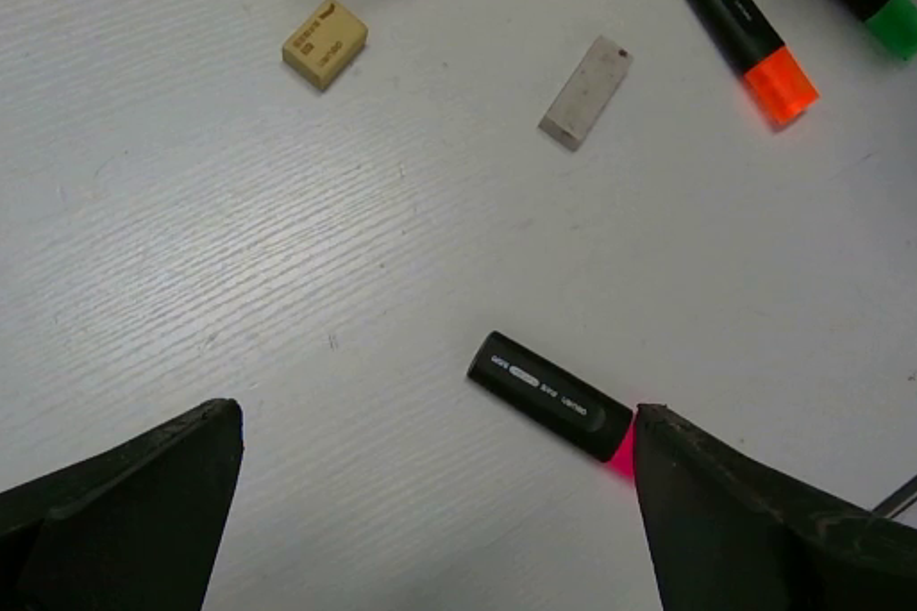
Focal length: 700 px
What's the lateral misalignment of the green highlighter at (x=894, y=20) relative to the jaws in mm? Tell me briefly.
Probably 239 mm to the right.
how far forward must the claw go to be level with the green highlighter at (x=894, y=20)
Use mm. Tell me briefly.
About 291 mm.
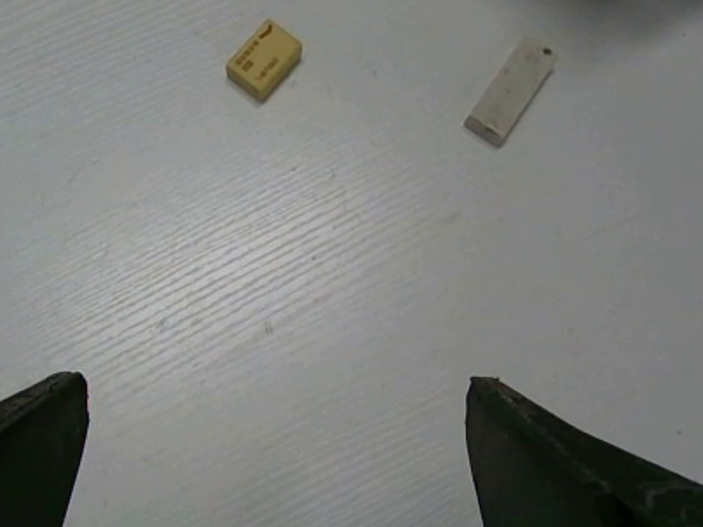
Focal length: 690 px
What's the lateral misalignment of the dirty grey-white eraser at (x=517, y=81) relative to the jaws in mm? Tell me briefly.
Probably 112 mm to the right.
how far forward must the claw go to be level with the dirty grey-white eraser at (x=517, y=81)
Use mm. Tell me briefly.
About 220 mm.
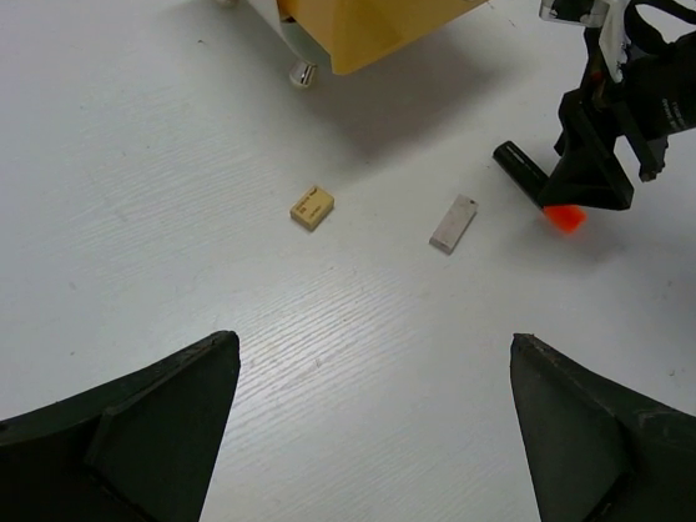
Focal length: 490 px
What's the lateral misalignment of the yellow drawer at (x=362, y=21) relative to the jaws in mm? Tell me briefly.
Probably 15 mm to the left.
how far forward must the claw go to be level with the yellow drawer at (x=362, y=21)
Use mm. Tell me briefly.
About 258 mm.
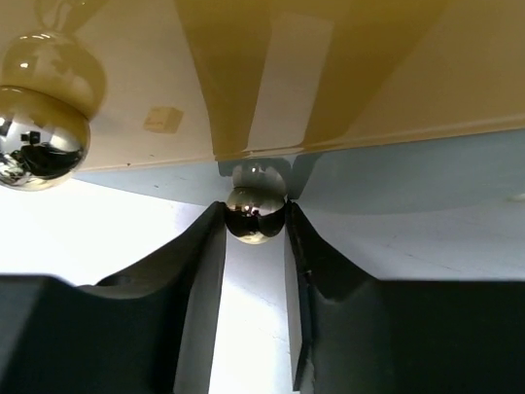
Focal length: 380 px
What's the lateral misalignment of the small shiny knob at (x=26, y=137) relative to the jaws in mm? Tell me briefly.
Probably 44 mm to the left.
